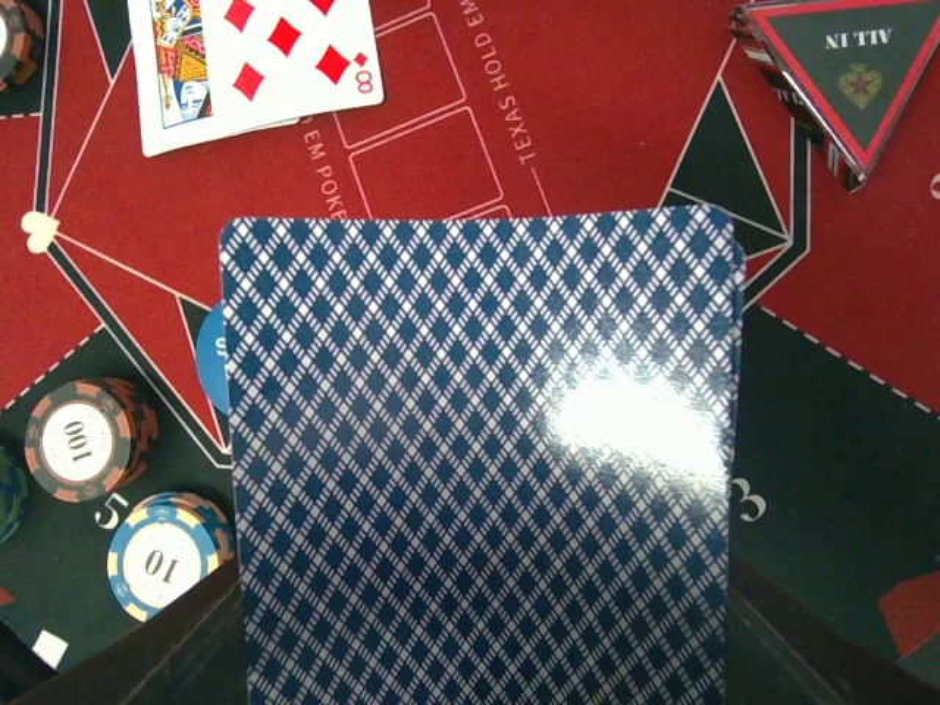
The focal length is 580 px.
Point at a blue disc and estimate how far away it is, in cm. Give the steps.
Pixel: (210, 341)
Opposite edges: (207, 314), (214, 405)
Apparent size = √((214 - 207)² + (405 - 314)²) = 91 px
Actual size ≈ 3.2 cm
Distance = focal length × actual size / apparent size = 580 × 3.2 / 91 = 20.4 cm
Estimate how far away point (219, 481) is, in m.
0.20
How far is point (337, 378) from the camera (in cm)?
6.7
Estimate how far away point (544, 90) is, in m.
0.19
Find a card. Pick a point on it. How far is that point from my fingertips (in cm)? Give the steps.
Where the fingertips would meet: at (480, 554), depth ≈ 9.6 cm
Card: at (288, 59), depth ≈ 20.2 cm
Ahead = object depth - fingertip depth = 20.2 - 9.6 = 10.6 cm
Right of the fingertips ≈ -6.5 cm
Down from the fingertips ≈ -13.8 cm
Distance = √(ahead² + right² + down²) = √(10.6² + (-6.5)² + (-13.8)²) = 18.6 cm
